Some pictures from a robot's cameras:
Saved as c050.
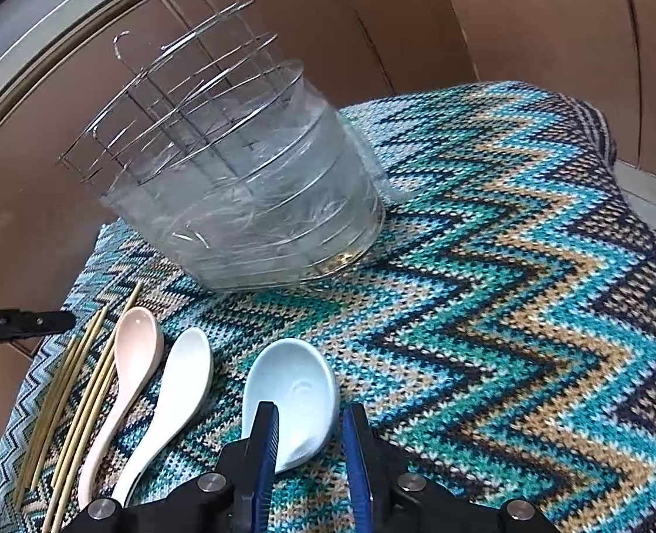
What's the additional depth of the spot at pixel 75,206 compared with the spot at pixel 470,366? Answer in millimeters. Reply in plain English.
by 322 mm
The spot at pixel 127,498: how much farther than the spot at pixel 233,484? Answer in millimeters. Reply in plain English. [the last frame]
67 mm, approximately.
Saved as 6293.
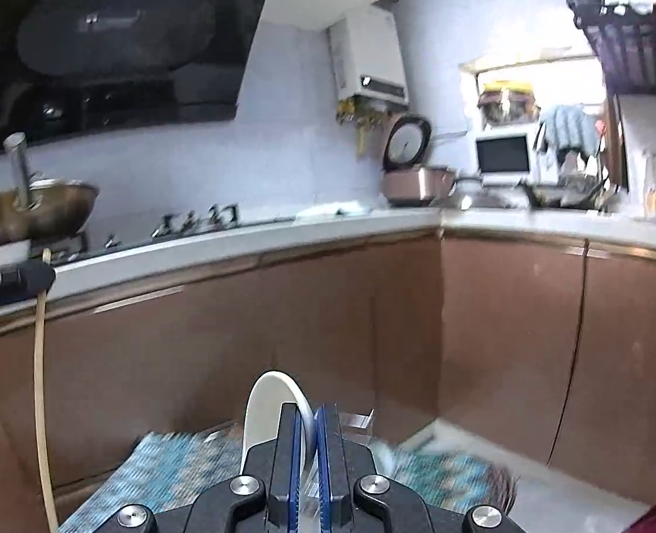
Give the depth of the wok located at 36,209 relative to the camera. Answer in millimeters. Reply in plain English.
Depth: 536 mm.
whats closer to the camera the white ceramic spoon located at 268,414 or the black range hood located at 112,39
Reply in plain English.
It's the white ceramic spoon.
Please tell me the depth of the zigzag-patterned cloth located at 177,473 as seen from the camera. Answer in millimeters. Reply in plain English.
It's roughly 458 mm from the lens.
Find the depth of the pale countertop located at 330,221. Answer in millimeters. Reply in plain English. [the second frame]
That's 776 mm.
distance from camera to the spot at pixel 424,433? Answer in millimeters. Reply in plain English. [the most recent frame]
About 1117 mm from the camera.
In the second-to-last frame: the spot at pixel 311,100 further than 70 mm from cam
yes
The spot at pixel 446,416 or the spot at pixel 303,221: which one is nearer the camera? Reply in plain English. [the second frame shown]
Should be the spot at pixel 303,221.
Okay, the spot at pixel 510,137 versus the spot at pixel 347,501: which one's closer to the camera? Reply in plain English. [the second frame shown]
The spot at pixel 347,501 sits closer.
